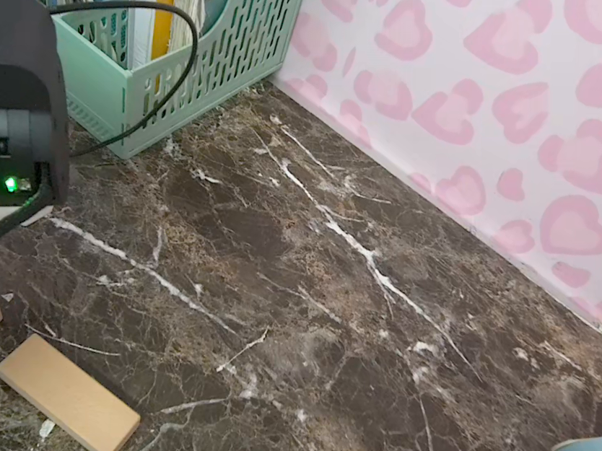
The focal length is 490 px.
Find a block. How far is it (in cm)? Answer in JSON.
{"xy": [39, 372], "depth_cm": 30.9}
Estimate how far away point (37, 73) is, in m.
0.161
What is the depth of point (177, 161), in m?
0.467
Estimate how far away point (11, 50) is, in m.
0.159
